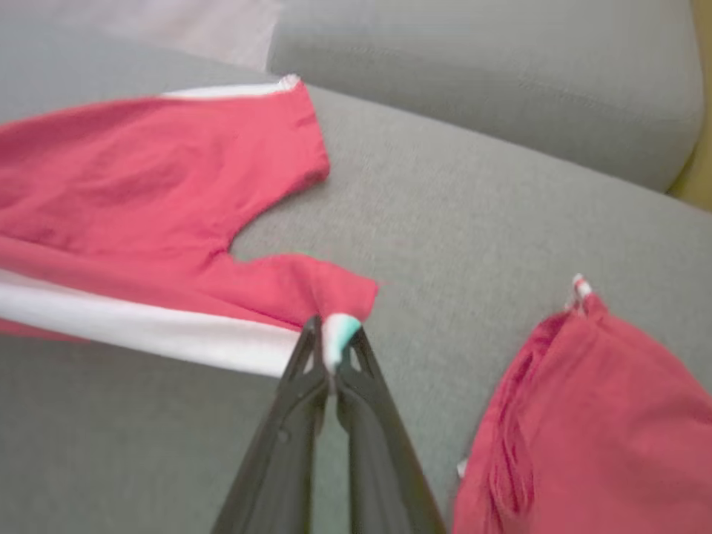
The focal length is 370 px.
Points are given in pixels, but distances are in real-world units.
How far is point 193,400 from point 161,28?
120.7 cm

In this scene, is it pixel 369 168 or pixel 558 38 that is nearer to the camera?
pixel 369 168

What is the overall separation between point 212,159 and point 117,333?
0.19m

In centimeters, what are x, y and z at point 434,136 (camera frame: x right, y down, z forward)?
(6.9, -11.7, 34.5)

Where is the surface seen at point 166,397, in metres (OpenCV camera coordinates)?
(-0.112, 0.077, 0.202)

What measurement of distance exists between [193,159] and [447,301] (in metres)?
0.22

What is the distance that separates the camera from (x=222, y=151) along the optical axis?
29.3cm

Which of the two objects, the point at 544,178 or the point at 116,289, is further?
the point at 544,178

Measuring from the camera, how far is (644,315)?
0.26 metres

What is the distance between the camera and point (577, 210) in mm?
311

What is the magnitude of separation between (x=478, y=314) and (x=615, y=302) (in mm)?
102

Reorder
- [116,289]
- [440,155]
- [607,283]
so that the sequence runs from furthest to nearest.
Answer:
[440,155] > [607,283] > [116,289]

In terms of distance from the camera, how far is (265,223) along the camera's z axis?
0.27 m

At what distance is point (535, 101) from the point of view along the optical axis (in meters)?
0.45

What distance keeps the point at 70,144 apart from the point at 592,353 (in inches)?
14.66

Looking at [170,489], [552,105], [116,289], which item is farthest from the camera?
[552,105]

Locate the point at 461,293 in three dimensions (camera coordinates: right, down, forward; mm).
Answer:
(70, 18, 251)

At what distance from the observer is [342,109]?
352 mm

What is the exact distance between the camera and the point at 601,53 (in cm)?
45.9

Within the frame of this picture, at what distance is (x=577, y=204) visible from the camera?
31.5 centimetres

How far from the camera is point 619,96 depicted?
1.460 feet

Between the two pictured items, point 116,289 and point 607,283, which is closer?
point 116,289

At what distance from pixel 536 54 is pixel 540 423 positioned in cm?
43.6
